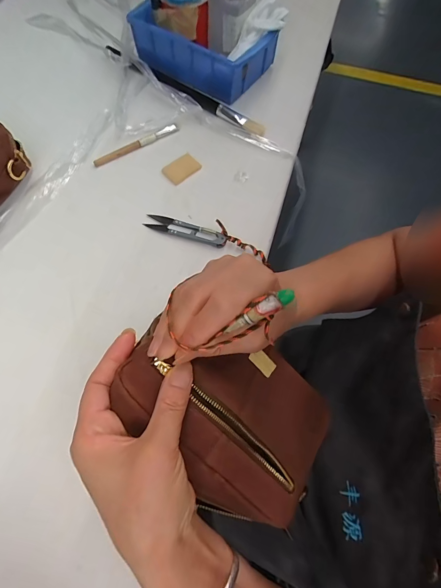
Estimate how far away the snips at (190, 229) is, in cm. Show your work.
Edges: (147, 216), (226, 238)
Physical size ≈ 10.0 cm
Size in the image = √((226 − 147)² + (238 − 216)²) = 82 px
Focal length ≈ 310 px
Distance from the camera = focal length × physical size ÷ size in the image = 310 × 10.0 ÷ 82 = 37.8 cm
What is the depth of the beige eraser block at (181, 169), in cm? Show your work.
Edges: (167, 178), (195, 159)
Physical size ≈ 4.5 cm
Size in the image = √((195 − 167)² + (178 − 159)²) = 34 px
Distance from the camera = focal length × physical size ÷ size in the image = 310 × 4.5 ÷ 34 = 41.0 cm
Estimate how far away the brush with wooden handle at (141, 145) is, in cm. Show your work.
Edges: (93, 165), (178, 126)
Physical size ≈ 12.8 cm
Size in the image = √((178 − 93)² + (165 − 126)²) = 94 px
Distance from the camera = focal length × physical size ÷ size in the image = 310 × 12.8 ÷ 94 = 42.2 cm
